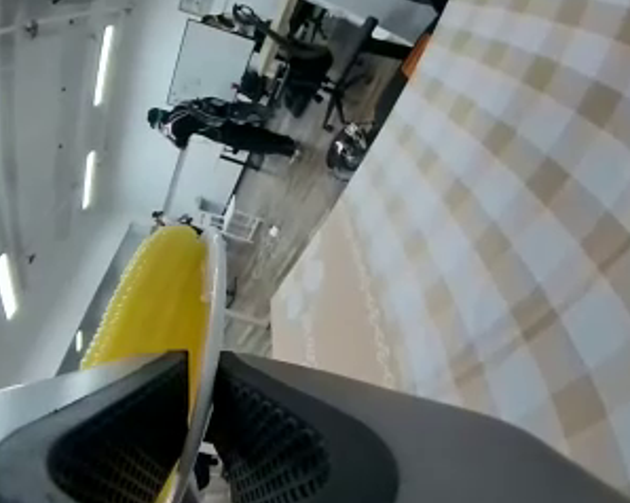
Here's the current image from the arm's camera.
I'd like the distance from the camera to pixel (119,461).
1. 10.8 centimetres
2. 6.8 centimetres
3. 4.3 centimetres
2.

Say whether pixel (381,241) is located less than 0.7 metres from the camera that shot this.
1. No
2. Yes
2.

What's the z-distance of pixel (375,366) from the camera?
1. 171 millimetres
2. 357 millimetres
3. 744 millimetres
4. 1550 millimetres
2.

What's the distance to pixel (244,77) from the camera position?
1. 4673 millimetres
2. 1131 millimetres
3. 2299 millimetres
3.

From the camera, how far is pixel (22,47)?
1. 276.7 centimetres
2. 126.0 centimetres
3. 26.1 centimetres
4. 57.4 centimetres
2.

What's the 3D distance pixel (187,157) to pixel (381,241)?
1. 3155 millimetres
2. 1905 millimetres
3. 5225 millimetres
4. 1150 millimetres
1.

